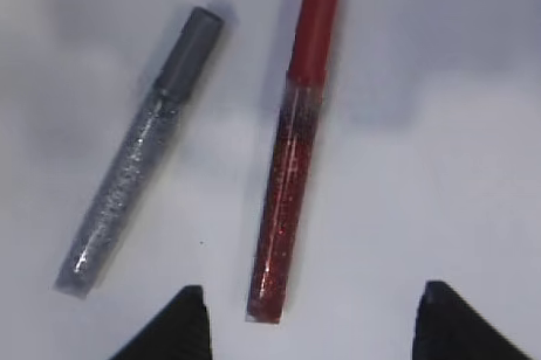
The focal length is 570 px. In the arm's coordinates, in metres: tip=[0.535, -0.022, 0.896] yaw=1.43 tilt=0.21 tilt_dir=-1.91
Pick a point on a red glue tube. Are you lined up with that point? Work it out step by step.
Red glue tube: pixel (290, 154)
Going straight down, the gripper lands at: (360, 148)
Gap right in the picture ≈ -0.024 m
Gap up in the picture ≈ 0.000 m
Picture right, in the arm's axes = (cos(yaw), sin(yaw)) = (cos(1.43), sin(1.43)) = (0.140, 0.990)
Picture up, in the arm's axes = (-sin(yaw), cos(yaw)) = (-0.990, 0.140)
Move = gap right × picture right + gap up × picture up = -0.024 × (0.140, 0.990) + 0.000 × (-0.990, 0.140) = (-0.003, -0.024) m
New position = tip + move = (0.535, -0.022) + (-0.003, -0.024) = (0.532, -0.046) m
Length of the move = √((-0.003)² + (-0.024)²) = 0.024 m
Lined up (within 0.02 m)? 0.024 ≥ 0.02, so no
